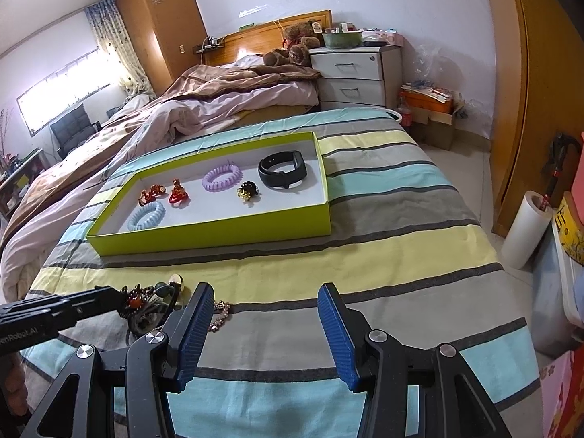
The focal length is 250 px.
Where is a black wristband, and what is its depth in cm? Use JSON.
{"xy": [273, 179], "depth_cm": 26.2}
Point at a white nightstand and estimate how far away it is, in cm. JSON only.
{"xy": [362, 75], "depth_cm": 97.0}
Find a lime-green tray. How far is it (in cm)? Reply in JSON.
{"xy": [305, 221], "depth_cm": 19.3}
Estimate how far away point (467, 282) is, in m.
0.131
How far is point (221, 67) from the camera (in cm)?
176.4
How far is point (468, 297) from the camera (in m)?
0.124
